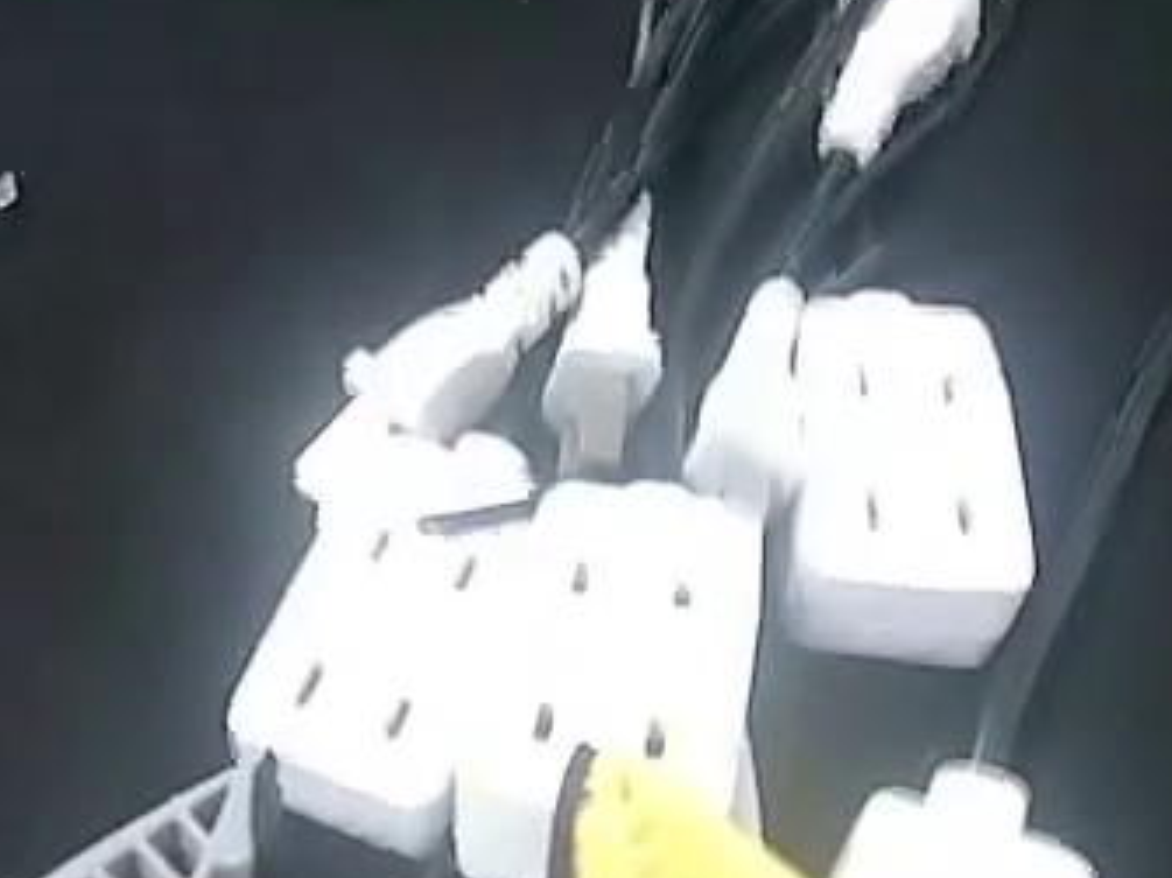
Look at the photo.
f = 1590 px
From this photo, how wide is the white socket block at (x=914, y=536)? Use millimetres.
29 mm.
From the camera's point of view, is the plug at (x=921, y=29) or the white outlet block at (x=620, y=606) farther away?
The plug.
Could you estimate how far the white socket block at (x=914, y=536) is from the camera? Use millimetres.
211 mm.
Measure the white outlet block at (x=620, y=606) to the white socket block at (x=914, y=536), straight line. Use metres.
0.050 m.
